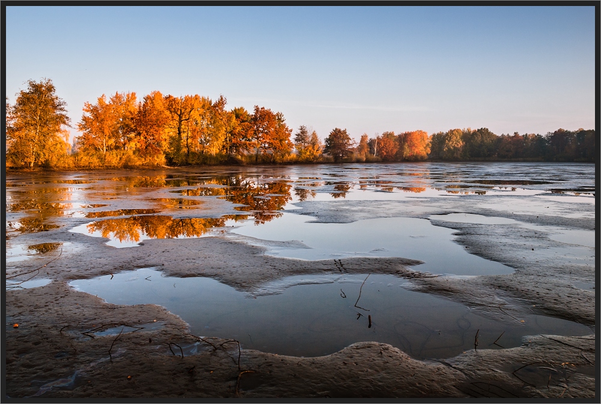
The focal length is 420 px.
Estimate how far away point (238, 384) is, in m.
2.875
